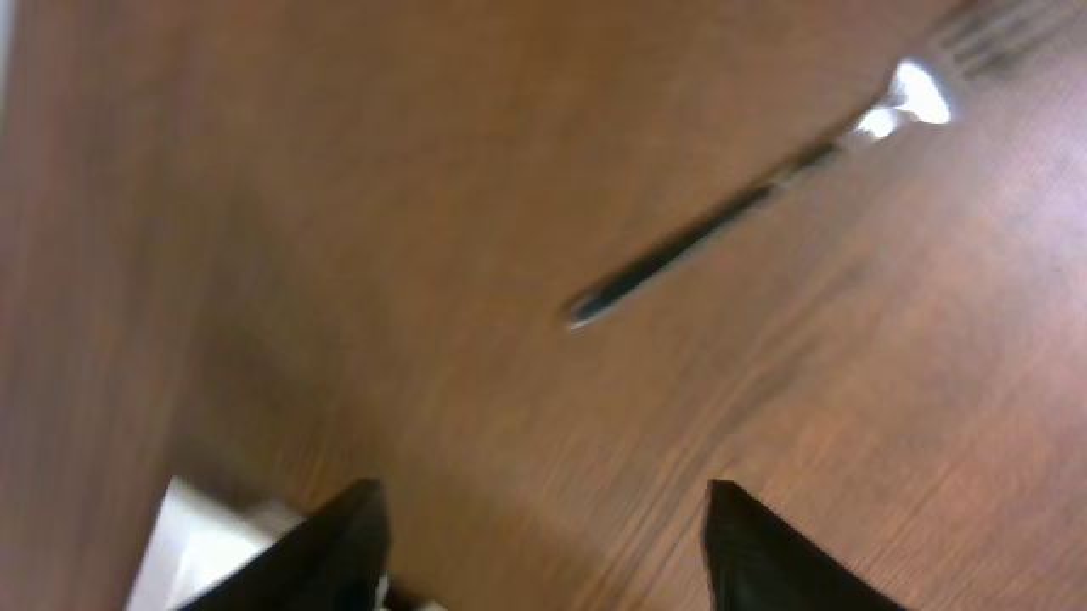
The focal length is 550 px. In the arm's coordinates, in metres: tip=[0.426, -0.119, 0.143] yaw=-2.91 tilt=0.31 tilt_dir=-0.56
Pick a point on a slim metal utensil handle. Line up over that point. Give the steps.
Slim metal utensil handle: pixel (629, 279)
Spot straight below the gripper: (618, 312)
Error right in the picture ≈ 0.003 m
Error up in the picture ≈ 0.015 m
Picture right, in the arm's axes = (cos(yaw), sin(yaw)) = (cos(-2.91), sin(-2.91)) = (-0.973, -0.230)
Picture up, in the arm's axes = (-sin(yaw), cos(yaw)) = (0.230, -0.973)
Move = error right × picture right + error up × picture up = 0.003 × (-0.973, -0.230) + 0.015 × (0.230, -0.973) = (0.001, -0.015) m
Target = tip + move = (0.426, -0.119) + (0.001, -0.015) = (0.427, -0.134) m
Length of the move = √(0.001² + (-0.015)²) = 0.015 m
Lined up before moving (within 0.02 m)? 0.015 < 0.02, so yes
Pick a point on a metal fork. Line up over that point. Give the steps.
Metal fork: pixel (994, 33)
Spot straight below the gripper: (618, 312)
Error right in the picture ≈ 0.126 m
Error up in the picture ≈ 0.107 m
Picture right, in the arm's axes = (cos(yaw), sin(yaw)) = (cos(-2.91), sin(-2.91)) = (-0.973, -0.230)
Picture up, in the arm's axes = (-sin(yaw), cos(yaw)) = (0.230, -0.973)
Move = error right × picture right + error up × picture up = 0.126 × (-0.973, -0.230) + 0.107 × (0.230, -0.973) = (-0.098, -0.133) m
Target = tip + move = (0.426, -0.119) + (-0.098, -0.133) = (0.328, -0.252) m
Length of the move = √((-0.098)² + (-0.133)²) = 0.165 m
Lined up before moving (within 0.02 m)? 0.165 ≥ 0.02, so no
